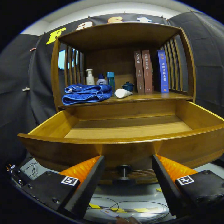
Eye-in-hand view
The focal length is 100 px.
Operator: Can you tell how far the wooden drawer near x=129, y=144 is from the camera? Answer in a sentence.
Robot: Judging by eye, the wooden drawer near x=129, y=144 is 4.7 inches from the camera.
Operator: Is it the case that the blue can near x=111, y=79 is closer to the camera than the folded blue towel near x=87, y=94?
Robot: No
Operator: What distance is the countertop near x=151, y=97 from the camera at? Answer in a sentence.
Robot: The countertop near x=151, y=97 sits 13.3 inches from the camera.
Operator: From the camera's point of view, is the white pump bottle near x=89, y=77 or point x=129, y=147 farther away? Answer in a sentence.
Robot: Ranking point x=129, y=147 and the white pump bottle near x=89, y=77 by depth, the farther comes out as the white pump bottle near x=89, y=77.
